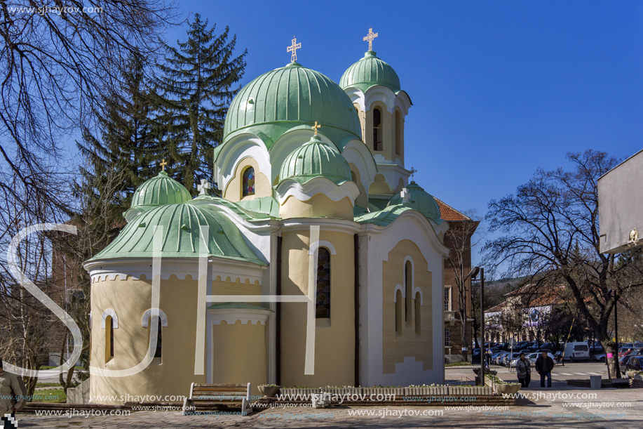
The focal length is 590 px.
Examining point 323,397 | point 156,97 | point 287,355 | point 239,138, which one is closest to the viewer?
point 323,397

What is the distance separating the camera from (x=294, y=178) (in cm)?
1694

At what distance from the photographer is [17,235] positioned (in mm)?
7246

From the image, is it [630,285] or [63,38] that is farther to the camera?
[630,285]

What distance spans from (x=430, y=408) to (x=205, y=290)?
627 cm

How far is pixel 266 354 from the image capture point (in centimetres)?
1633

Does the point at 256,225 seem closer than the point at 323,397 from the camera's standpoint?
No

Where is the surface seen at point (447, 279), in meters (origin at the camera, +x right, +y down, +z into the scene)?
(9.04, 4.70, 42.78)

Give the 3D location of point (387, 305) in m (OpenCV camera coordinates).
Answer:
(1.99, 2.76, 17.95)

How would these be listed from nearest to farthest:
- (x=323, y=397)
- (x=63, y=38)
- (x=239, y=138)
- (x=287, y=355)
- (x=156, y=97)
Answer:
(x=63, y=38), (x=323, y=397), (x=287, y=355), (x=239, y=138), (x=156, y=97)

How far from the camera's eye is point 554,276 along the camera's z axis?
67.9ft

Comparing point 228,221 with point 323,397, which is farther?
point 228,221

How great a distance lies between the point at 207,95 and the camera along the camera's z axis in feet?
115

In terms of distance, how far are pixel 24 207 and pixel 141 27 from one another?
280cm

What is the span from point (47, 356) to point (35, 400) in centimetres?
341

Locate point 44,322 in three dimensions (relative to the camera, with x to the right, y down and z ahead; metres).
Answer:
(-9.40, 3.67, 20.16)

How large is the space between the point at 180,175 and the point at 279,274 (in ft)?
60.1

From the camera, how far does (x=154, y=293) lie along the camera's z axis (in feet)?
49.1

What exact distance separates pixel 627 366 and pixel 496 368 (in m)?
8.68

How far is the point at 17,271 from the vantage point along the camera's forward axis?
8461 millimetres

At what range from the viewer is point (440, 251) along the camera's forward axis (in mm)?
21219

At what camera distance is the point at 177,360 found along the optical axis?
14.8 meters

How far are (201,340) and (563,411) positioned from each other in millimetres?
8596
